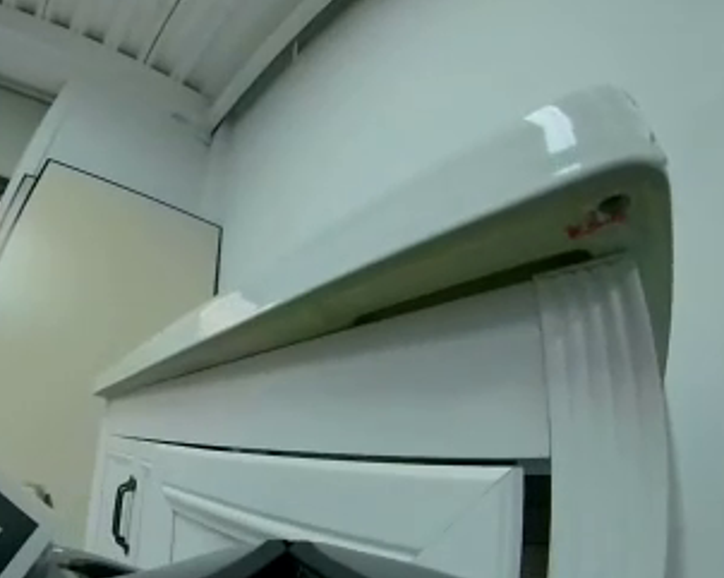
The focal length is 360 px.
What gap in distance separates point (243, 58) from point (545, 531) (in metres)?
2.67

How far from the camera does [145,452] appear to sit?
45.1 cm

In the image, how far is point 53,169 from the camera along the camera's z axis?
1.25m

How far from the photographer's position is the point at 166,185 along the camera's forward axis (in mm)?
1944

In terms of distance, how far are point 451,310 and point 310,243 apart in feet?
0.33

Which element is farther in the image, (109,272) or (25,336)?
(109,272)

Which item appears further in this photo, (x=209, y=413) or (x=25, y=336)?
(x=25, y=336)

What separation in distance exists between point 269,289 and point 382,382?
10.7cm

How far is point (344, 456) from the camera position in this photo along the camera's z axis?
230 mm

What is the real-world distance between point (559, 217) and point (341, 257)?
0.12m

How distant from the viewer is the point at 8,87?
156.4 cm

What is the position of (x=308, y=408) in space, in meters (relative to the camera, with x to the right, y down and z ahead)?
(-0.040, 0.090, 0.262)

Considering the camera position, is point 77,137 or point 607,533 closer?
point 607,533

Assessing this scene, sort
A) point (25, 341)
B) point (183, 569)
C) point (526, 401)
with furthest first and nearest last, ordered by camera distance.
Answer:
point (25, 341) → point (526, 401) → point (183, 569)

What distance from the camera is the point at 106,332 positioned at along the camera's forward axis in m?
1.11

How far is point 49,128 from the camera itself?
1.55m

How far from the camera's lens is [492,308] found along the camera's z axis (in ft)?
0.65

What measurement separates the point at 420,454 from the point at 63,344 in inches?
51.03

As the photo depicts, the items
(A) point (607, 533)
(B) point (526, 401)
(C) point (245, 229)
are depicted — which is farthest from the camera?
(C) point (245, 229)

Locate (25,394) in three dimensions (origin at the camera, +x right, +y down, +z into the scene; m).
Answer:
(-1.037, 0.277, 0.798)

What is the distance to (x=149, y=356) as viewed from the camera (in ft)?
1.44

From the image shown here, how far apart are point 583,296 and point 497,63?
0.99 m

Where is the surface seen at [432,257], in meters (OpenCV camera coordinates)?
(0.036, -0.016, 0.191)
